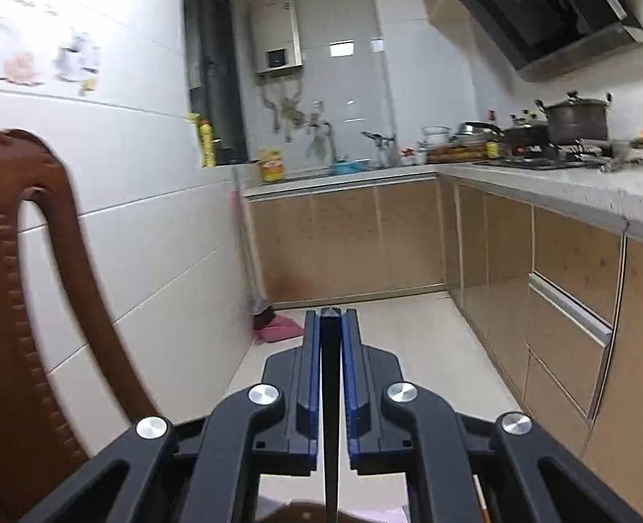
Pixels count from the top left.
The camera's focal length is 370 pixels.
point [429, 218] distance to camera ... 2.1 m.
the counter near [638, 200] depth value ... 0.4 m.
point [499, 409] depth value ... 1.1 m.
